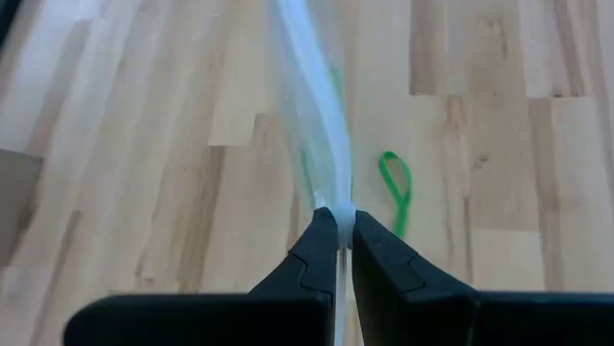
[request] How much distance separates the camera from the surface at column 334, row 287?
a: 3.5 centimetres
b: 6.2 centimetres
[reply] b
[request] depth of the surface at column 227, row 265
a: 27.0 centimetres
b: 58.1 centimetres
[reply] a
[request] how far away is the surface at column 435, row 119 from the camera in this shot
a: 55.6 centimetres
b: 116.4 centimetres
c: 26.6 centimetres
[reply] c
